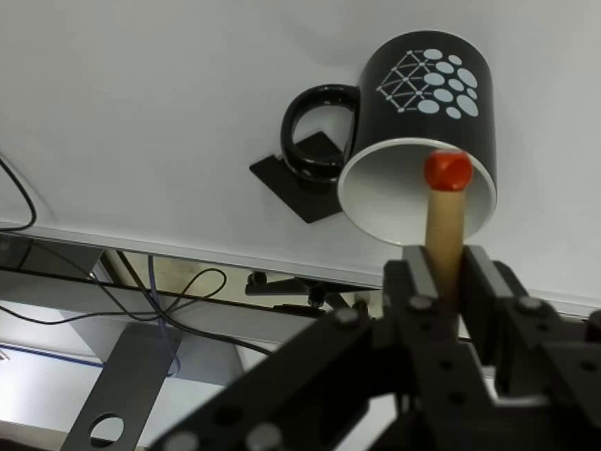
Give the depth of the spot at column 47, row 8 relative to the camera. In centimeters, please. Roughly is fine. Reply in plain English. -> The distance from the camera to the spot at column 47, row 8 is 34 cm.
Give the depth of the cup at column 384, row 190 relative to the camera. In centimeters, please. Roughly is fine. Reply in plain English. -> The distance from the camera to the cup at column 384, row 190 is 29 cm.
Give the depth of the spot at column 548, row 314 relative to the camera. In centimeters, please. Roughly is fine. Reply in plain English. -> The distance from the camera to the spot at column 548, row 314 is 12 cm.
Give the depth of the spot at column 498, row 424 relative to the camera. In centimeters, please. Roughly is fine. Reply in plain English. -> The distance from the camera to the spot at column 498, row 424 is 8 cm.
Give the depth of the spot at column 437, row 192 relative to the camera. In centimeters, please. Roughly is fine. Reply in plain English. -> The distance from the camera to the spot at column 437, row 192 is 16 cm.
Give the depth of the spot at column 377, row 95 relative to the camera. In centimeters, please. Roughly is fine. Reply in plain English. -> The distance from the camera to the spot at column 377, row 95 is 26 cm.
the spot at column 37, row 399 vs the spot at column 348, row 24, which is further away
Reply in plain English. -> Of the spot at column 37, row 399 and the spot at column 348, row 24, the more remote from the camera is the spot at column 37, row 399.
